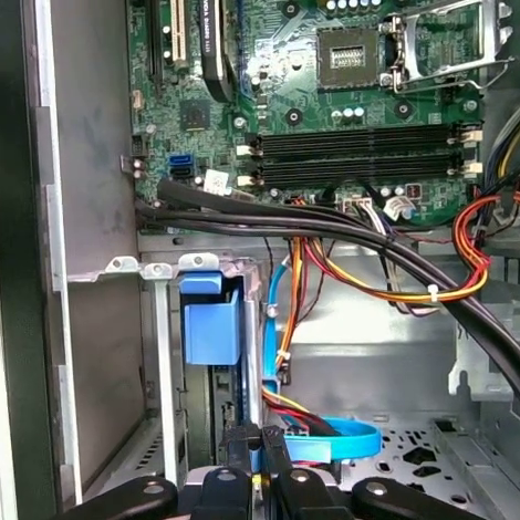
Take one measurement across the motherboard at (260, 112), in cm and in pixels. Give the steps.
Real size ≈ 24.6 cm
Edges: (132, 112), (481, 112)
Apparent size = 481 - 132 = 349 px
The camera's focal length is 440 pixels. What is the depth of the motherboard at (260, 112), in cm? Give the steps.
Distance from the camera = focal length × real size / apparent size = 440 × 24.6 / 349 = 31.0 cm
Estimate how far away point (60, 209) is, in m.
0.182
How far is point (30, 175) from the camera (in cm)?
17.6
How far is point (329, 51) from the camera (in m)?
0.304
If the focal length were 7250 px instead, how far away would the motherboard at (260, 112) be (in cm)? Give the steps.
Distance from the camera = focal length × real size / apparent size = 7250 × 24.6 / 349 = 511.0 cm
